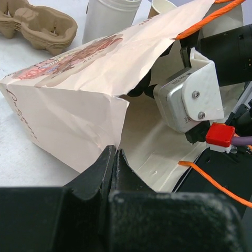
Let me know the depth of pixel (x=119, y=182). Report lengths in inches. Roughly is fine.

around 3 in

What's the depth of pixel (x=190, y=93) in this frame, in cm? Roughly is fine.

around 16 cm

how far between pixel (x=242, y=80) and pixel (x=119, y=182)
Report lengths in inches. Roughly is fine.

around 8 in

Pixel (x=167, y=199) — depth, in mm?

around 32 mm

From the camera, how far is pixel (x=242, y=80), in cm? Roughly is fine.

around 22 cm

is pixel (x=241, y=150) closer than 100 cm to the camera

yes

